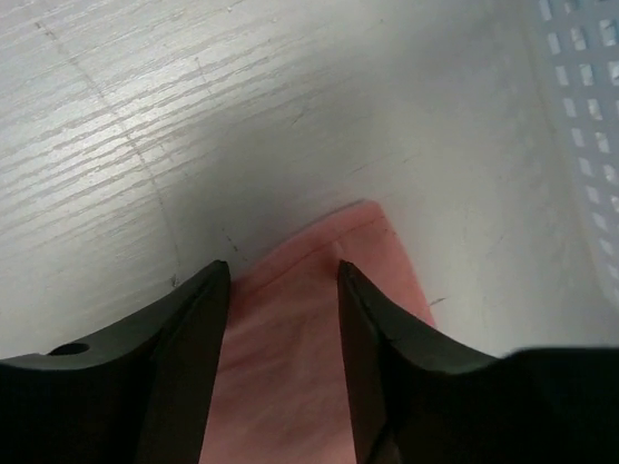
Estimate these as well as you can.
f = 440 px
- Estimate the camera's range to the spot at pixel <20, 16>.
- 12.1 cm
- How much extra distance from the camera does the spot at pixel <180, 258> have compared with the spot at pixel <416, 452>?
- 8.1 cm
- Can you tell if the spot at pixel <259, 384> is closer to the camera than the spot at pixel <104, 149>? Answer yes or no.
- no
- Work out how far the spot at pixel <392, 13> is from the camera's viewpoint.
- 14.3 cm
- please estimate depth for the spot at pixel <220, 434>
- 16.1 cm
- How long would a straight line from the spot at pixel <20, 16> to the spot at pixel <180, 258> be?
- 8.5 cm
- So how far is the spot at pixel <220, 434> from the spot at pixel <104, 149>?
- 10.9 cm
